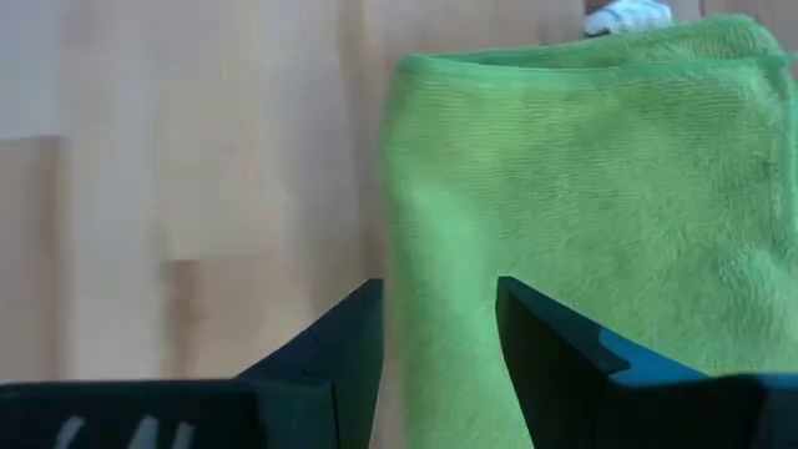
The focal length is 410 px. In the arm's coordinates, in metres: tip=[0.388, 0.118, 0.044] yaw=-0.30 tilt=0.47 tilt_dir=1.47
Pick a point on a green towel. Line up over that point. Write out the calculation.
Green towel: pixel (599, 187)
Going straight down, the gripper lands at: (442, 287)
Gap right in the picture ≈ 0.059 m
Gap up in the picture ≈ 0.037 m
Picture right, in the arm's axes = (cos(yaw), sin(yaw)) = (cos(-0.30), sin(-0.30)) = (0.955, -0.296)
Picture up, in the arm's axes = (-sin(yaw), cos(yaw)) = (0.296, 0.955)
Move = gap right × picture right + gap up × picture up = 0.059 × (0.955, -0.296) + 0.037 × (0.296, 0.955) = (0.067, 0.018) m
Target = tip + move = (0.388, 0.118) + (0.067, 0.018) = (0.455, 0.136) m
Length of the move = √(0.067² + 0.018²) = 0.069 m
Already lined up (within 0.02 m)? 0.069 ≥ 0.02, so no
